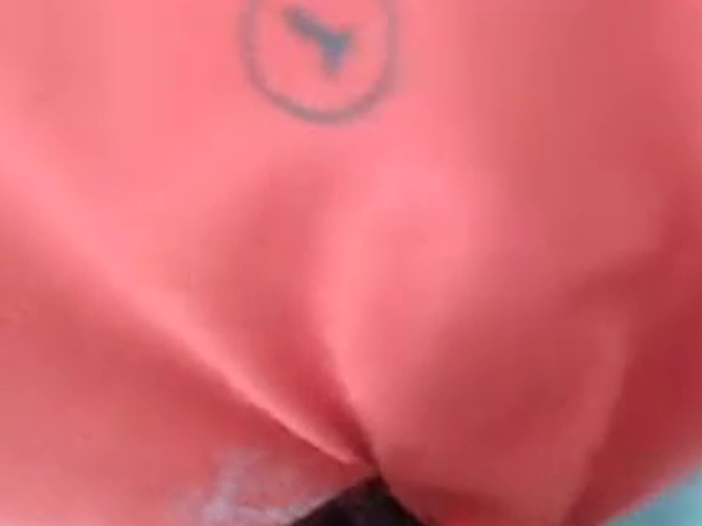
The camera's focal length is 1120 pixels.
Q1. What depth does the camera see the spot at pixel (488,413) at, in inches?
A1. 4.8

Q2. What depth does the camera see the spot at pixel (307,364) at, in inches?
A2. 4.9

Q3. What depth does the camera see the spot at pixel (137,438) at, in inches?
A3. 5.5

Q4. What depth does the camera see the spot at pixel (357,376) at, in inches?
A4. 4.9

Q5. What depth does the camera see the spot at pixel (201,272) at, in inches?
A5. 4.8

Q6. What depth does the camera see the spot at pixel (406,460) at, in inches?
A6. 5.0

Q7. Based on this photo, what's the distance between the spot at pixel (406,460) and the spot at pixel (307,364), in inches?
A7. 0.6

